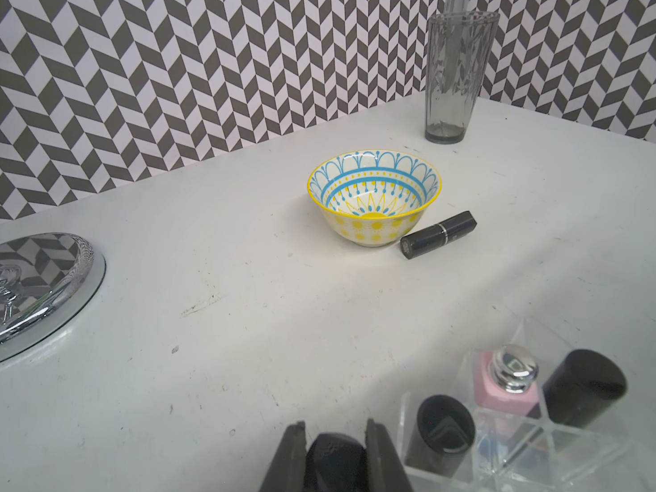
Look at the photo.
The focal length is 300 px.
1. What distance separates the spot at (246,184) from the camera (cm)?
39 centimetres.
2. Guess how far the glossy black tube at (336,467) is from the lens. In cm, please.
Close to 7 centimetres.
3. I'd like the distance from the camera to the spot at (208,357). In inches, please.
Maybe 8 inches.
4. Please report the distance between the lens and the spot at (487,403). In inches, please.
Around 5 inches.
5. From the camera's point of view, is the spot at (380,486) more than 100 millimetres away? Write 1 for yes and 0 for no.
0
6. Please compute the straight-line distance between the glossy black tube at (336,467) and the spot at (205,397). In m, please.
About 0.15 metres, straight-line.
